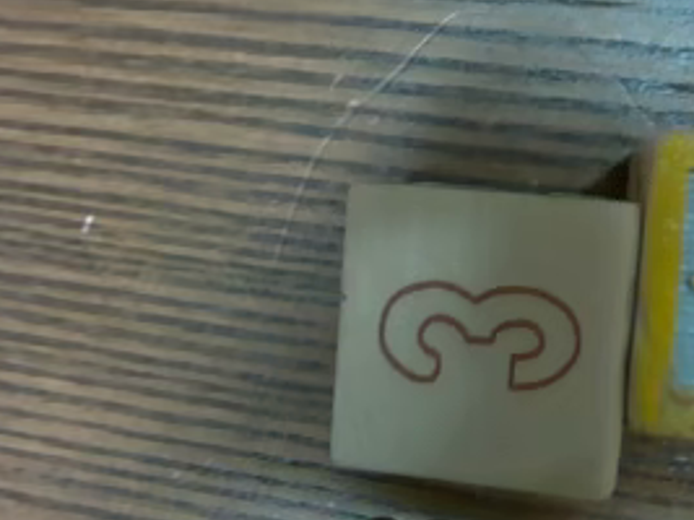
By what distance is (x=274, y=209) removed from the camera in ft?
0.393

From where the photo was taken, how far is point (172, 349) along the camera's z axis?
125 mm

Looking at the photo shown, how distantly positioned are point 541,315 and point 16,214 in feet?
0.275

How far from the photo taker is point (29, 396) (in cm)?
13.2

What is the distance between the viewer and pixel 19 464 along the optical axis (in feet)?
0.437

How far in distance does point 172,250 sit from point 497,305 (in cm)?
5.7

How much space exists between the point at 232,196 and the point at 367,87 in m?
0.025

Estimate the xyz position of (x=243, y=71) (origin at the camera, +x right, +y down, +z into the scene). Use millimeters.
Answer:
(-14, -26, 119)

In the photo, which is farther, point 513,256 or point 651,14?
point 651,14

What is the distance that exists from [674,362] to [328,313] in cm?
5.2

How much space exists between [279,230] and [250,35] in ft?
0.090

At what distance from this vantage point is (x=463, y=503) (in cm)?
11.7

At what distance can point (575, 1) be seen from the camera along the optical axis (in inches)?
4.24

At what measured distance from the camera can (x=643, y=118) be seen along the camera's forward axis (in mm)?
107

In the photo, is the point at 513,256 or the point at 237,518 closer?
the point at 513,256

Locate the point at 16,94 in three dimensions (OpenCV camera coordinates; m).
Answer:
(-0.049, -0.024, 0.128)

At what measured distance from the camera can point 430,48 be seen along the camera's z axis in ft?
0.370

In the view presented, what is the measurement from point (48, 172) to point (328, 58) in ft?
0.150

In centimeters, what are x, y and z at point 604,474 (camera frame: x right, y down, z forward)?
(2.6, 2.2, 8.3)

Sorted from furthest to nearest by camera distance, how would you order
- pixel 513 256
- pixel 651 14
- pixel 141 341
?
pixel 141 341
pixel 651 14
pixel 513 256

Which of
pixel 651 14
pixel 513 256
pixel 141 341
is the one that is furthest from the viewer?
pixel 141 341

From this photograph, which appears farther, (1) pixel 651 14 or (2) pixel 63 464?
(2) pixel 63 464

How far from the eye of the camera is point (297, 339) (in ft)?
0.396
